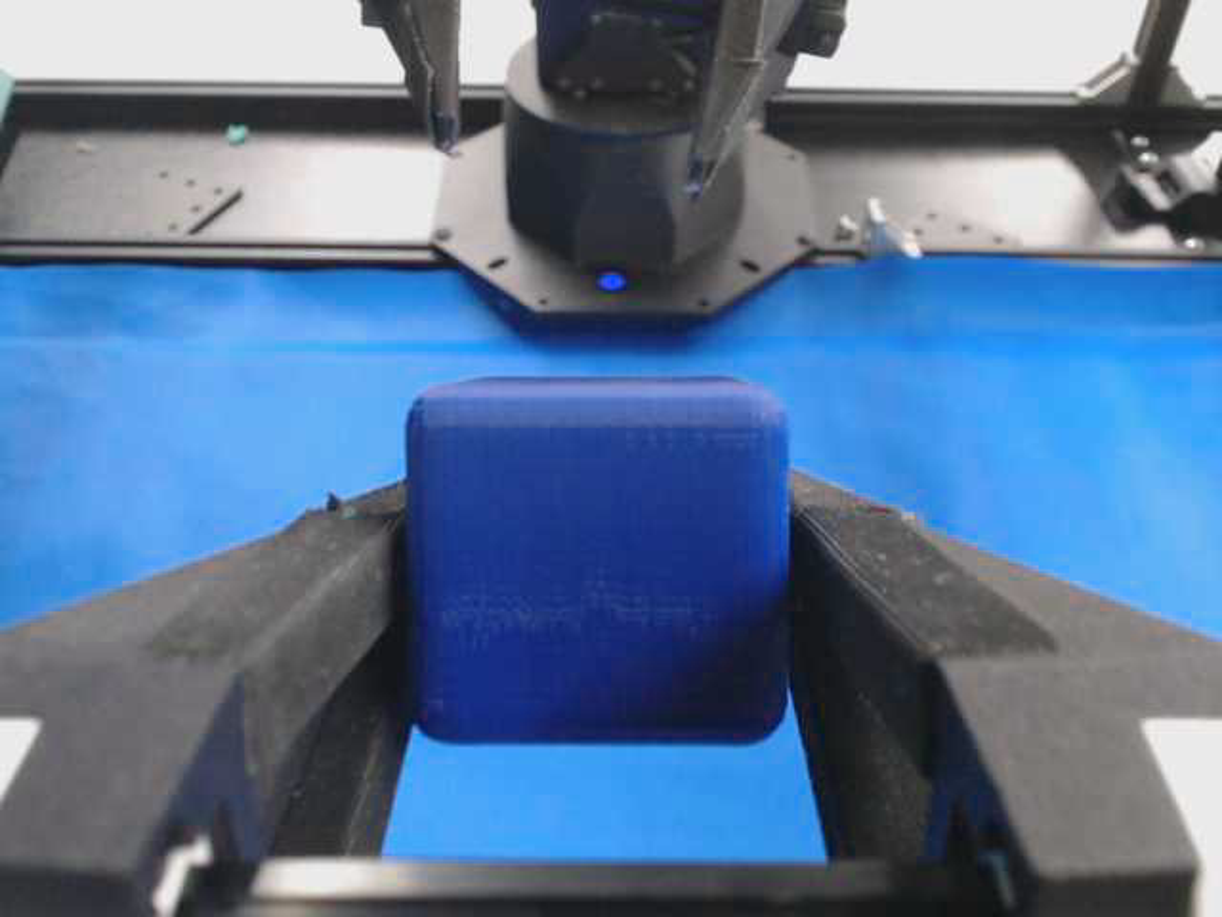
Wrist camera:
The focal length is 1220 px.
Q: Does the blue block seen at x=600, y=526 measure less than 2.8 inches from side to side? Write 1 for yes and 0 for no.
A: 1
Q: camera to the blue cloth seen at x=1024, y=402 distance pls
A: 22.6 inches.
